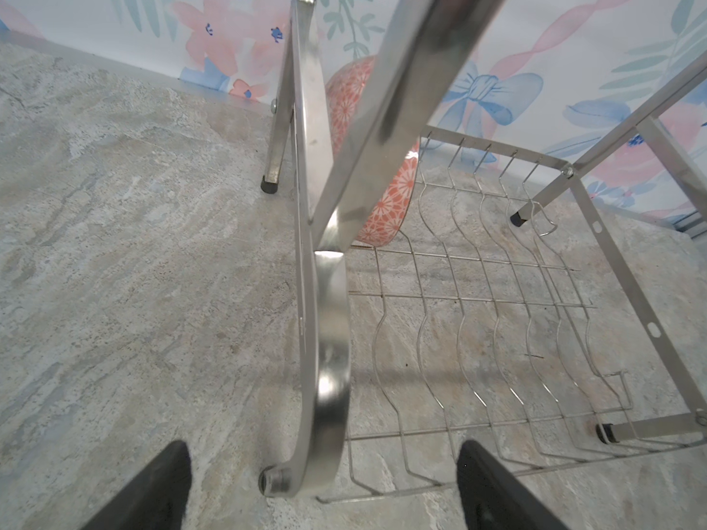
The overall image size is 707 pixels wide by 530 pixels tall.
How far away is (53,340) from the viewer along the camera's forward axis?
18.8cm

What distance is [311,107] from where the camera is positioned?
14.6cm

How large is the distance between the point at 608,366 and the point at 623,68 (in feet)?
1.030

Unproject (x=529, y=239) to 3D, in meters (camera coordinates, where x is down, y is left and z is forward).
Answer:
(-0.028, -0.215, 0.421)

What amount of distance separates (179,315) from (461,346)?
9.47 inches

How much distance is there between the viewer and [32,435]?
165mm

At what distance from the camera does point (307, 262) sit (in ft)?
0.356

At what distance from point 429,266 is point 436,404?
0.409ft

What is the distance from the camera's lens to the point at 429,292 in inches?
12.66

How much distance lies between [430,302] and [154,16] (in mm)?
373

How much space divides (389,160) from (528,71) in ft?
1.342

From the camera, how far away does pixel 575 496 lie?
10.95 inches

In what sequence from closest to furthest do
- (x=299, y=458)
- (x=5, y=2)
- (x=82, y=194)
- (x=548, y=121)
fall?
(x=299, y=458) → (x=82, y=194) → (x=5, y=2) → (x=548, y=121)

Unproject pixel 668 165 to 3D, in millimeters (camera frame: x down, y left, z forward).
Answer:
(-76, -256, 289)

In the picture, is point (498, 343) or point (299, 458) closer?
point (299, 458)

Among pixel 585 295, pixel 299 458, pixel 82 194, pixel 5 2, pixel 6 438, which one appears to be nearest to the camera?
pixel 299 458

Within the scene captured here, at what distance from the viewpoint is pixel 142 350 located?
0.204m

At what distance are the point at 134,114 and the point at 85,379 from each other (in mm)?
226

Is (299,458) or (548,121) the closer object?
(299,458)

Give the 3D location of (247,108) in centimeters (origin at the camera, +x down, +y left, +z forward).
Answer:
(-16.1, 11.8, 35.1)

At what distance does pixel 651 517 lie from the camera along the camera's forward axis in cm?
29.7

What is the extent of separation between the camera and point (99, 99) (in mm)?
281

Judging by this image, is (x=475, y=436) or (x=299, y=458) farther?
(x=475, y=436)
